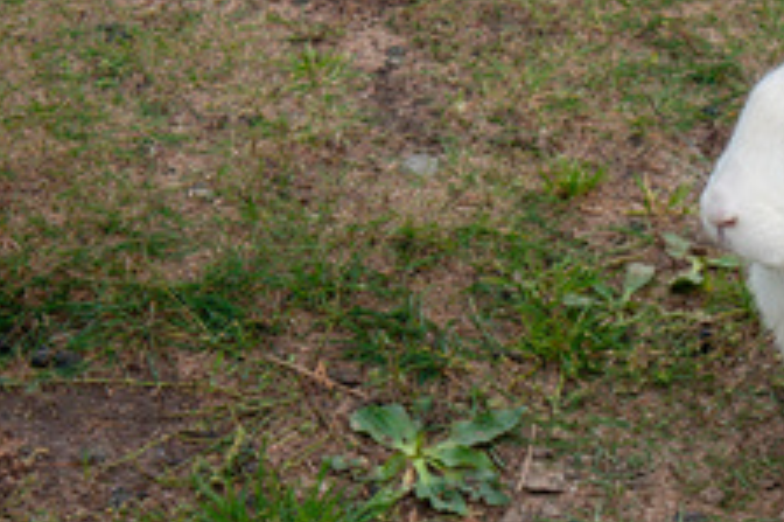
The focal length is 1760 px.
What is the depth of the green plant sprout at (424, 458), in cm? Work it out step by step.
Endpoints: (350, 415), (520, 423)
Physical size ≈ 33.1 cm
Size in the image = √((520 - 350)² + (423 - 415)²) = 170 px
Distance = focal length · physical size / size in the image = 1760 · 33.1 / 170 = 342.7 cm
